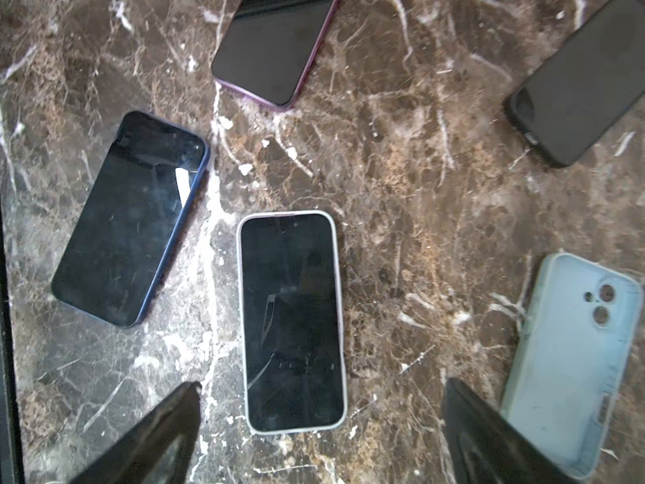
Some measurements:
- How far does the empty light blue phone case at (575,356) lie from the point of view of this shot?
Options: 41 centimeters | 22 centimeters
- 22 centimeters
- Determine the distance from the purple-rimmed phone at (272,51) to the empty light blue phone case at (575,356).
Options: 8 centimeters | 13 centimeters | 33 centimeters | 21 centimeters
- 33 centimeters
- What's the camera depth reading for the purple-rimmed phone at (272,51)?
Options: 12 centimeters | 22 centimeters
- 22 centimeters
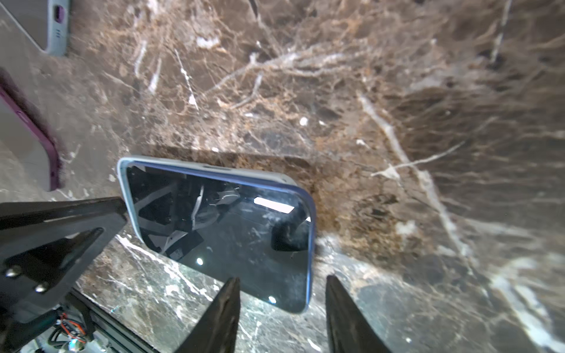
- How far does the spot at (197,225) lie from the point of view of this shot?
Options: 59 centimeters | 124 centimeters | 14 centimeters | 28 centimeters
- 14 centimeters
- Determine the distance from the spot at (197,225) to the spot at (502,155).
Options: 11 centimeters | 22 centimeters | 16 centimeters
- 16 centimeters
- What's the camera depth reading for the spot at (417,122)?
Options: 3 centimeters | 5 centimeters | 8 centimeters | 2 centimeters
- 8 centimeters
